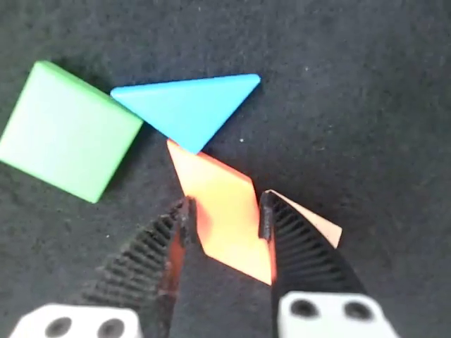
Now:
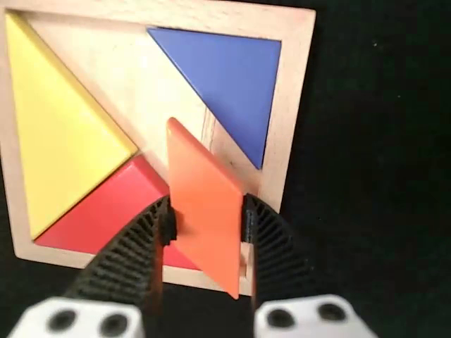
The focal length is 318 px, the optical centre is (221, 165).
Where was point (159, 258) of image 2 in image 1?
on the gripper
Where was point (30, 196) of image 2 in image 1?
out of view
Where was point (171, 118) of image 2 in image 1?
moved
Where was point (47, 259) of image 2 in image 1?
out of view
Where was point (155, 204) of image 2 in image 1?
on the gripper
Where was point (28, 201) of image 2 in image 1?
out of view
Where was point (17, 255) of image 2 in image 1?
out of view
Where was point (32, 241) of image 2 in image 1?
out of view
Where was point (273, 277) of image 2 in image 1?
on the gripper
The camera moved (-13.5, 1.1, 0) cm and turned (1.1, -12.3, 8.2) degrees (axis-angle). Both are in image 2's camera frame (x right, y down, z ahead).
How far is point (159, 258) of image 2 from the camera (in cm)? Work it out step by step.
Same point in image 1: it moves with the camera, so can't triangulate
Depth ≈ 10.2 cm
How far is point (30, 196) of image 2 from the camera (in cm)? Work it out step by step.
Same point in image 1: out of view, so can't triangulate
Depth ≈ 14.4 cm
